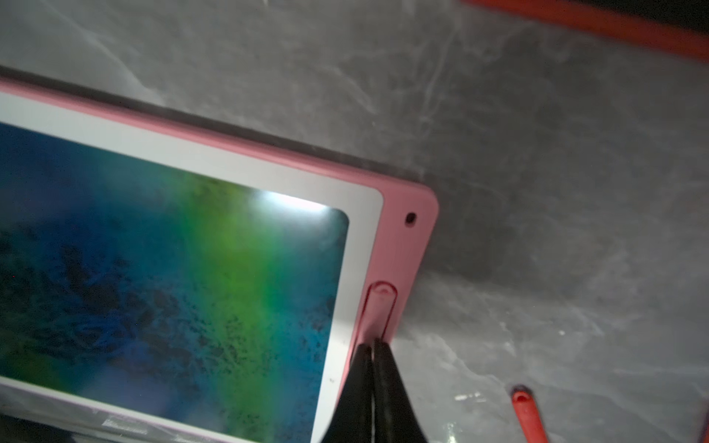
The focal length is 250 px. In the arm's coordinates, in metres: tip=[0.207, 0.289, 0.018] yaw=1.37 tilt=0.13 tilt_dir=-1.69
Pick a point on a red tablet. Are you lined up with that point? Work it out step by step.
Red tablet: at (205, 260)
Going straight down, the gripper lands at: (363, 334)
Offset right in the image ≈ -0.057 m
Offset up in the image ≈ 0.035 m
Image right, in the arm's axes = (cos(yaw), sin(yaw)) = (cos(1.37), sin(1.37)) = (0.199, 0.980)
Image up, in the arm's axes = (-sin(yaw), cos(yaw)) = (-0.980, 0.199)
Move = offset right · image right + offset up · image up = -0.057 · (0.199, 0.980) + 0.035 · (-0.980, 0.199) = (-0.046, -0.049) m
Goal = tip + move = (0.207, 0.289) + (-0.046, -0.049) = (0.161, 0.240) m
Distance to move = √((-0.046)² + (-0.049)²) = 0.067 m
Lined up (within 0.02 m)? 0.067 ≥ 0.02, so no
